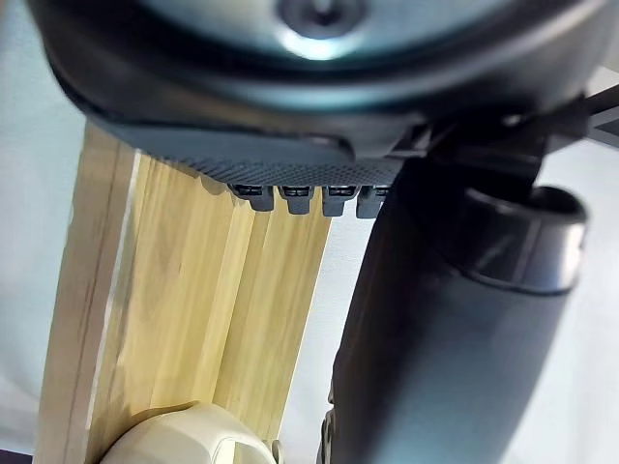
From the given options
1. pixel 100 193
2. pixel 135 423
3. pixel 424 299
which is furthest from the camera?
pixel 135 423

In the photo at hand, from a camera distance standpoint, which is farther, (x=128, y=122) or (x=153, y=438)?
(x=153, y=438)

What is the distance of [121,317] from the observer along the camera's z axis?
10.0 cm

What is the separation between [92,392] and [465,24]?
0.478 ft

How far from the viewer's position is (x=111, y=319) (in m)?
0.097

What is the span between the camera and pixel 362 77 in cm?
4.2

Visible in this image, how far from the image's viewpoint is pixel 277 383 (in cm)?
29.4

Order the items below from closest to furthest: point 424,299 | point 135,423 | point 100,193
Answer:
1. point 424,299
2. point 100,193
3. point 135,423

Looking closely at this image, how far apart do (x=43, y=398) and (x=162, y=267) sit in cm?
6.1

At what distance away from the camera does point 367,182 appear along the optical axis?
77 millimetres

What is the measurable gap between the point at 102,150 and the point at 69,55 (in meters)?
0.058

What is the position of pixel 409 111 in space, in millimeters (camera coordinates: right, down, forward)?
(14, -21, 45)

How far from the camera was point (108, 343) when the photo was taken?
9.8cm

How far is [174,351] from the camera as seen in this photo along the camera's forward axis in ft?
0.489

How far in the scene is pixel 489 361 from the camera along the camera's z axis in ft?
0.144

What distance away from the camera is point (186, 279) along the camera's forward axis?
142mm

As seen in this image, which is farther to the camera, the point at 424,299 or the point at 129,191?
the point at 129,191

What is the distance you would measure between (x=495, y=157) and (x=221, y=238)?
0.157 metres

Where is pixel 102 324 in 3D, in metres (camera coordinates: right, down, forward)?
(-0.072, 0.026, 0.096)

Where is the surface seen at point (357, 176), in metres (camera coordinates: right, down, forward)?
(0.009, -0.018, 0.072)

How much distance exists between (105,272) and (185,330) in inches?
2.71

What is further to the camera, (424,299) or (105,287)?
(105,287)

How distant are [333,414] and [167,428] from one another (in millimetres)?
100
